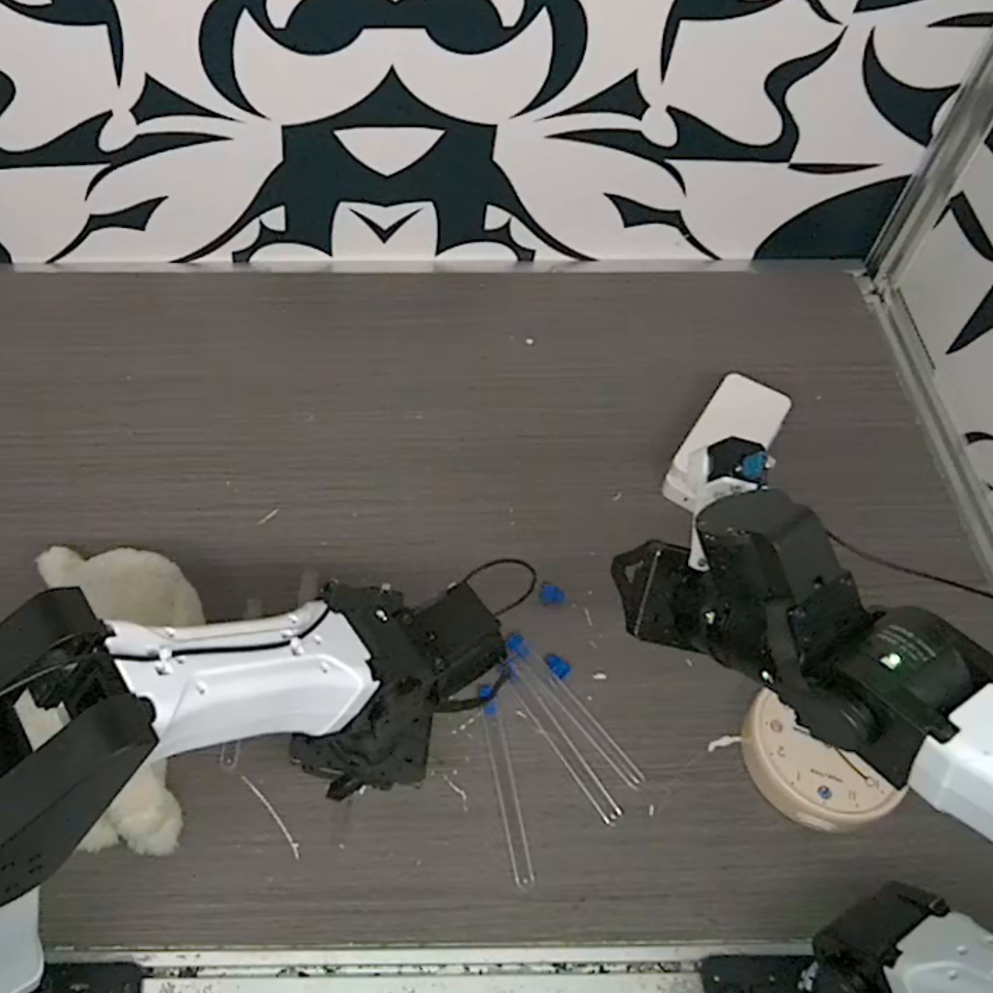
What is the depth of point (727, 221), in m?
1.234
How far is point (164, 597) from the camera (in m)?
0.863
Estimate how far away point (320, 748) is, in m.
0.786
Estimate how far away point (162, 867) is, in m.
0.824
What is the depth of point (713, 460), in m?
0.731
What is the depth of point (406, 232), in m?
1.237
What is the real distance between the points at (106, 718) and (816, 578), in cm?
39.2
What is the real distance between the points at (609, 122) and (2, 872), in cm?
93.4
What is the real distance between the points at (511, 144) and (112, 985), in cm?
85.9
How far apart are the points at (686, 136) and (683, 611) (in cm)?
62.3
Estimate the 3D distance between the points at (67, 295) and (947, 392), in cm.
100.8
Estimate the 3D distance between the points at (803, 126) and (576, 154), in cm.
24.0
